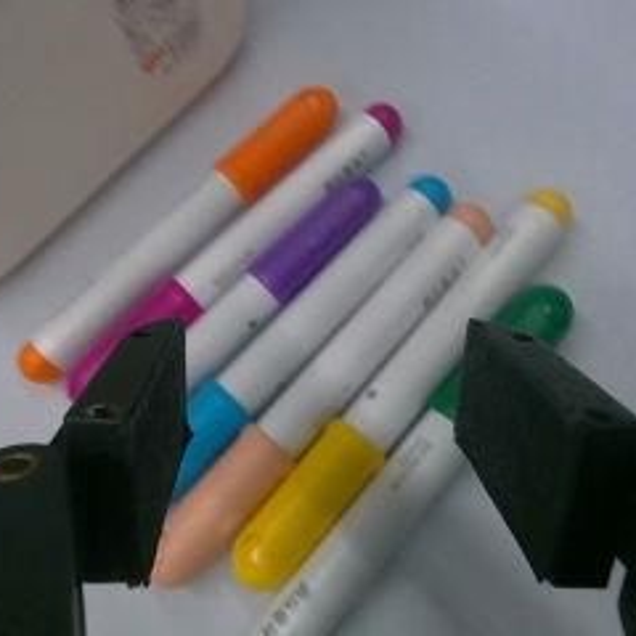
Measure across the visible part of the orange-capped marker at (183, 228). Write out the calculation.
True span ~ 13.4 cm
Opposite edges: (23, 373), (330, 97)
Span in the image = sqrt((330 - 23)**2 + (373 - 97)**2) = 413 px
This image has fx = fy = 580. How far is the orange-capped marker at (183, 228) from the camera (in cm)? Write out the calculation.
Depth = focal length * true span / span in the image = 580 * 13.4 / 413 = 18.8 cm
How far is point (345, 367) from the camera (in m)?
0.159
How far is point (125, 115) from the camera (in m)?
0.190
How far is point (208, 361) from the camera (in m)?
0.169
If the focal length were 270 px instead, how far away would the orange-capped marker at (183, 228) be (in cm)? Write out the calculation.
Depth = focal length * true span / span in the image = 270 * 13.4 / 413 = 8.8 cm
